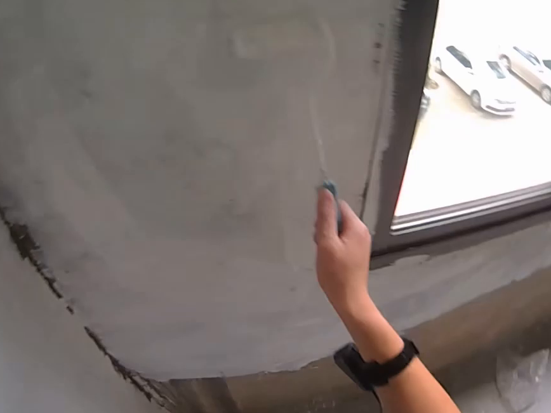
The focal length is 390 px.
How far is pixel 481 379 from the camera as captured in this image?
1.528 meters

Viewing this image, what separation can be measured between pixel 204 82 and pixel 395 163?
31.5 centimetres

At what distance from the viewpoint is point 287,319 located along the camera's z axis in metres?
0.840

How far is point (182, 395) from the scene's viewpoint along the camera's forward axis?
107.3 centimetres

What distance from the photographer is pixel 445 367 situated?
1490mm

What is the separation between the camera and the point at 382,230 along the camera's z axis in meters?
0.686

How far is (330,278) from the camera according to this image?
428 mm

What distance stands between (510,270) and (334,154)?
0.814 m

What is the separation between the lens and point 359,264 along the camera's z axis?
1.429ft

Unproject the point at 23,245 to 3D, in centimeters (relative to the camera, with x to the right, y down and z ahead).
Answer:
(-38.9, 6.8, 51.2)

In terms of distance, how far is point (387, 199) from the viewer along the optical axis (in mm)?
629

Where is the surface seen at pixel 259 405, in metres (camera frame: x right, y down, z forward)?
(-0.063, 0.715, 1.267)

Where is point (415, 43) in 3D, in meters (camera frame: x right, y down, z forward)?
(0.174, -0.201, 0.432)

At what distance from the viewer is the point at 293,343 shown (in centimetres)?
92.7

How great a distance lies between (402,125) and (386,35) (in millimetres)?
148

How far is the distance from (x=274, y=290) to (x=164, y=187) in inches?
13.11

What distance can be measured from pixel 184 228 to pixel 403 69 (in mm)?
384
